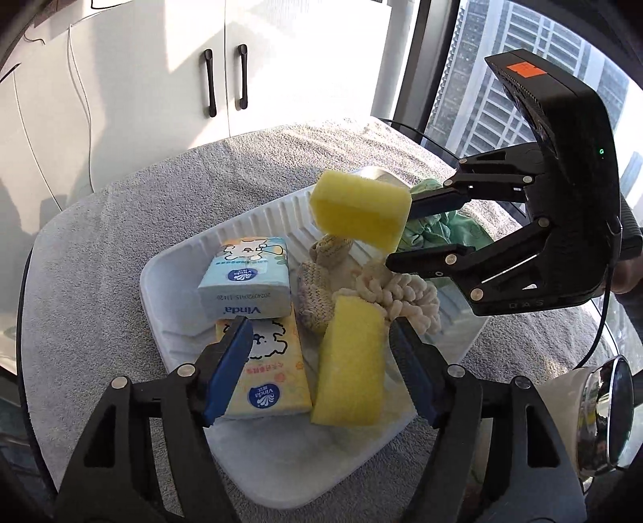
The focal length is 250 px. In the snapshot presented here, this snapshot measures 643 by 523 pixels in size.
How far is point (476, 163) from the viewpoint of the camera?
15.1 centimetres

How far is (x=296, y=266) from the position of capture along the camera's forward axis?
8.23 inches

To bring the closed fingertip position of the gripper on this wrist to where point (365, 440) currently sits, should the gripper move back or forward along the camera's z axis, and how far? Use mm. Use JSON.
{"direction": "back", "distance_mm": 20}

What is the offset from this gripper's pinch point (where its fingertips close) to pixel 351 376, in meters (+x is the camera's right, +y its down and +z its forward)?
(0.014, 0.017, -0.033)

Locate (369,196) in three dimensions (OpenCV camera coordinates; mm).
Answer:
(31, -38, 150)

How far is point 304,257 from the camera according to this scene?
8.48 inches

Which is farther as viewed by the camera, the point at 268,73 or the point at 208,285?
the point at 268,73

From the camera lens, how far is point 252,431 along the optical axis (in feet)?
0.410

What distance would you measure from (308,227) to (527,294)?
0.629 ft

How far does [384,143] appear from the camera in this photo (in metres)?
0.370

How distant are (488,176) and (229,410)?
0.716 feet

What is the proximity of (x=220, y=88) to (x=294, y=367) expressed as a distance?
1.450 ft

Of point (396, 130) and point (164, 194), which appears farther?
point (396, 130)

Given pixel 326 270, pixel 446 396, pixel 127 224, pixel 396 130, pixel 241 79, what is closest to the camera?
pixel 446 396

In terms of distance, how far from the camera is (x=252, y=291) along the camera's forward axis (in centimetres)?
13.1

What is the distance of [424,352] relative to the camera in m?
0.085

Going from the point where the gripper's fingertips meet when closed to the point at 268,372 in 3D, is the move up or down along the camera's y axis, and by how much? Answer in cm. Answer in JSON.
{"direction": "down", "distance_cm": 3.1}

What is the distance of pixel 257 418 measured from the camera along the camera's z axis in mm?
131

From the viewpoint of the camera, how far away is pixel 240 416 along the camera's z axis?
11.2 centimetres

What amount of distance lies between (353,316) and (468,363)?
13.4 centimetres

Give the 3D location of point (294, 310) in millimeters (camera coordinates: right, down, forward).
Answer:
(-17, 37, 169)

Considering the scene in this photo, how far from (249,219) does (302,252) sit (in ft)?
0.182

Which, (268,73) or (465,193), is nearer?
(465,193)

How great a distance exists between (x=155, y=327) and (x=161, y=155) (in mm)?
373

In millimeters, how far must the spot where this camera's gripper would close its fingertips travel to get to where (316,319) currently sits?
28

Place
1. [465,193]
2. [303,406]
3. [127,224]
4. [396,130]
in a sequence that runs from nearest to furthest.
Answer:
[303,406], [465,193], [127,224], [396,130]

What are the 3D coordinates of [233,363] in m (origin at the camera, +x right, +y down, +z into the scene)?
(-0.034, 0.043, 0.089)
